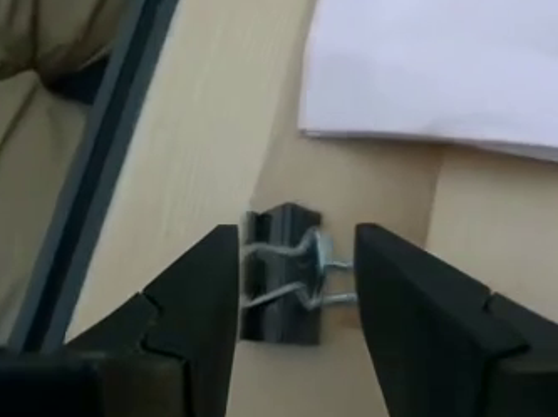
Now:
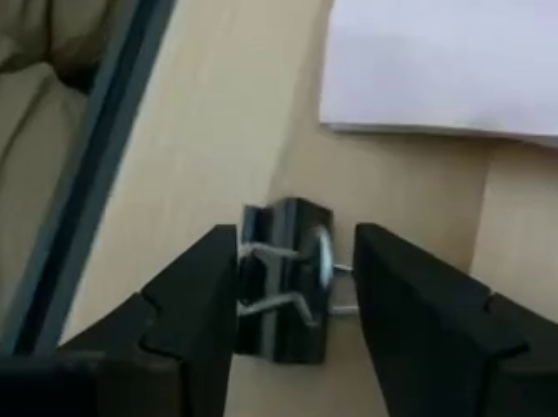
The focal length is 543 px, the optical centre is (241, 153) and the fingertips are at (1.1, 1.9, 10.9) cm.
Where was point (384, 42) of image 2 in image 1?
[354, 61]
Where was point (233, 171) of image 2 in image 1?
[226, 175]
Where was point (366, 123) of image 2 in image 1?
[339, 130]
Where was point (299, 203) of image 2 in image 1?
[293, 208]
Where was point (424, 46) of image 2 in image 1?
[388, 64]
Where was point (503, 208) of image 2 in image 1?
[451, 204]
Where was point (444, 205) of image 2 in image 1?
[403, 202]
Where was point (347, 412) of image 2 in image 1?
[339, 387]
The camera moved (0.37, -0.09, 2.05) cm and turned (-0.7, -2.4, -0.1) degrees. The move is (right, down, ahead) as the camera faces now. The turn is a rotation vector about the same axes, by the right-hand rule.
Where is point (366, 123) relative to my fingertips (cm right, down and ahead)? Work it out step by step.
Match in image 1: (339, 130)
Lens distortion: small
With the camera's turn undone = (339, 130) rotated by (0.7, 2.4, 0.1) degrees = (363, 123)
Disparity in x = 363 - 366 = -3 px, too small to triangulate
Depth ≈ 12.5 cm
Right of the camera = (x - centre x) · depth / focal length = (366 - 241) · 12.5 / 543 = 2.9 cm
Down from the camera = (y - centre y) · depth / focal length = (123 - 153) · 12.5 / 543 = -0.7 cm
From the fingertips = (right, down, depth) - fingertips = (2.9, -0.7, 12.5) - (1.1, 1.9, 10.9) = (1.8, -2.6, 1.6) cm
Would closing now pinch that exact spot? no
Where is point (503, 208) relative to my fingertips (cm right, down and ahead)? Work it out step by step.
Match in image 1: (451, 204)
Lens distortion: small
With the camera's turn undone = (451, 204) rotated by (0.7, 2.4, 0.1) degrees = (477, 199)
Disparity in x = 477 - 503 = -26 px
Pixels from centre = 477 - 241 = 236 px
Depth = (focal length · move right - pixels from centre · move ahead) / disparity = (543 · 0.37 - 236 · 2.05) / (-26) = (200.91 - 483.8) / (-26) = -282.89 / (-26) = 10.9 cm
Right of the camera = (x - centre x) · depth / focal length = (503 - 241) · 10.9 / 543 = 5.3 cm
Down from the camera = (y - centre y) · depth / focal length = (208 - 153) · 10.9 / 543 = 1.1 cm
From the fingertips = (right, down, depth) - fingertips = (5.3, 1.1, 10.9) - (1.1, 1.9, 10.9) = (4.2, -0.8, 0.0) cm
Would closing now pinch that exact spot? maybe
